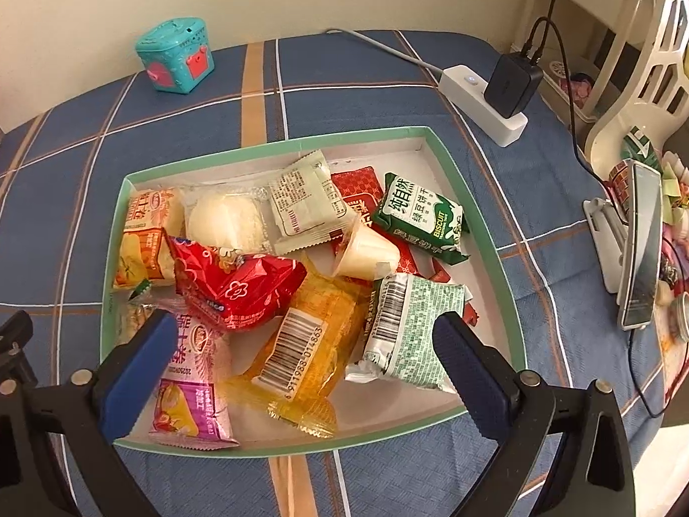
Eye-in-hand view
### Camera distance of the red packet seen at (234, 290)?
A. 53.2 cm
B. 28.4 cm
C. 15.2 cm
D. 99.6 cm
C

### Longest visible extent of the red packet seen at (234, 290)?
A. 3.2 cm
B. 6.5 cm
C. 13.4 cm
B

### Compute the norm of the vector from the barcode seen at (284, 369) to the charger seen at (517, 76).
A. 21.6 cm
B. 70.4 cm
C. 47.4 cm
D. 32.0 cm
D

